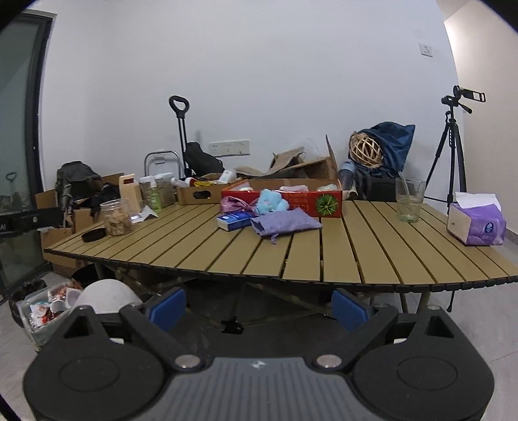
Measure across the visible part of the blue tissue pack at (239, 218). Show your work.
Actual span: about 9.0 cm
Edge pixels: (217, 224), (254, 215)
Apparent span = sqrt((254 - 217)^2 + (224 - 215)^2) = 38 px
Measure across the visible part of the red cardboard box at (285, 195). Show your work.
Actual span: about 32.3 cm
Edge pixels: (221, 192), (341, 199)
Apparent span = sqrt((341 - 221)^2 + (199 - 192)^2) = 120 px
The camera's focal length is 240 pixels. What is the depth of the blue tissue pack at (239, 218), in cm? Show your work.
Distance = focal length * actual span / apparent span = 240 * 9.0 / 38 = 56.8 cm
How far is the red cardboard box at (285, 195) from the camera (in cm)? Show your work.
Distance = focal length * actual span / apparent span = 240 * 32.3 / 120 = 64.6 cm
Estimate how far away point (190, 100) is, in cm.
131.6
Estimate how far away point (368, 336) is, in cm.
6.8
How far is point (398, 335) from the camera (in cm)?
7.7
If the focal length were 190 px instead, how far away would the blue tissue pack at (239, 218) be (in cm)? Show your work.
Distance = focal length * actual span / apparent span = 190 * 9.0 / 38 = 45.0 cm
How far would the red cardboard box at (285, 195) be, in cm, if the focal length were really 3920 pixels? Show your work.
Distance = focal length * actual span / apparent span = 3920 * 32.3 / 120 = 1055.1 cm
